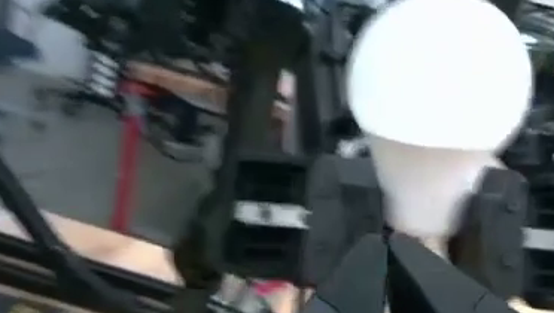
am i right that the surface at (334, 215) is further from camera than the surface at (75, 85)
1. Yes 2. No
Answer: 2. No
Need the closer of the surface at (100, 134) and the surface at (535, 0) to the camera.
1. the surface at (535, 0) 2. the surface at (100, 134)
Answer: 2. the surface at (100, 134)
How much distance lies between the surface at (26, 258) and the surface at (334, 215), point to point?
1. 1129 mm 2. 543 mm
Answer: 2. 543 mm
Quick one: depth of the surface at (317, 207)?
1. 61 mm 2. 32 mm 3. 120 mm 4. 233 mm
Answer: 4. 233 mm
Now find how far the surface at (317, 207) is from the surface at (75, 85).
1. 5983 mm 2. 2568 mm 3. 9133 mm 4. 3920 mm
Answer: 4. 3920 mm
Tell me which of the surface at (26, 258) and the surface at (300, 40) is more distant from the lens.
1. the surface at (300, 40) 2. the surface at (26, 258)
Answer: 2. the surface at (26, 258)
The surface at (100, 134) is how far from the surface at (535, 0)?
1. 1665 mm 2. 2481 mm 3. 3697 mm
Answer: 3. 3697 mm
